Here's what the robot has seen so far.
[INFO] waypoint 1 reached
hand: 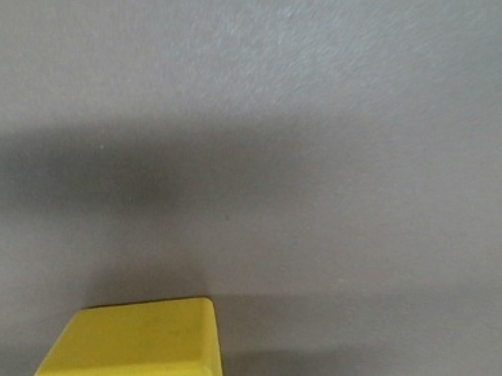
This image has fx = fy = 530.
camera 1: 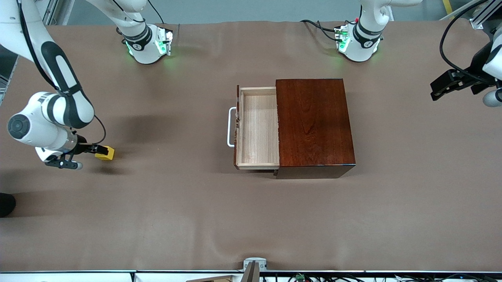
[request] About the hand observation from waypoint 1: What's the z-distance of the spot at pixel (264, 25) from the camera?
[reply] 6.7 in
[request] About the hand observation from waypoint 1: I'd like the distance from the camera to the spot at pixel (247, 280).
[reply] 7.2 in
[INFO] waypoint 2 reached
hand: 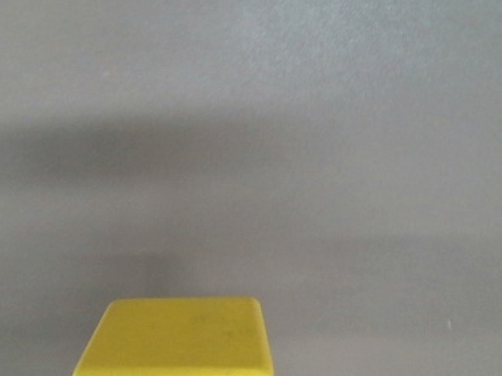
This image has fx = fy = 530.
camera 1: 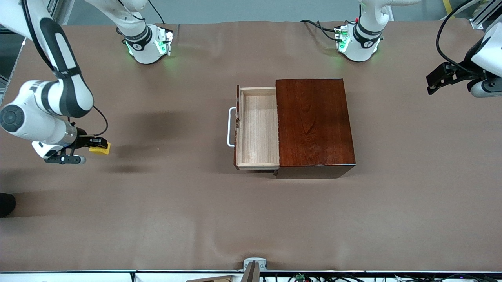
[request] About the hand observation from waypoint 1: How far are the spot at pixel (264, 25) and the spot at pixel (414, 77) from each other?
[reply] 2.0 in
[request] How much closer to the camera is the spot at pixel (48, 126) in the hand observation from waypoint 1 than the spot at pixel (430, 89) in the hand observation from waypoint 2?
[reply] 3.3 in
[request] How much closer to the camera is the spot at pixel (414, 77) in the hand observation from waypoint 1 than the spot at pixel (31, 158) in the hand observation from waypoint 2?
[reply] 3.1 in
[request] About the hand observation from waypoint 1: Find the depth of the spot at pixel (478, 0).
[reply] 6.8 in
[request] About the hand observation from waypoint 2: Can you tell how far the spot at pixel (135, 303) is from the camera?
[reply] 6.5 in
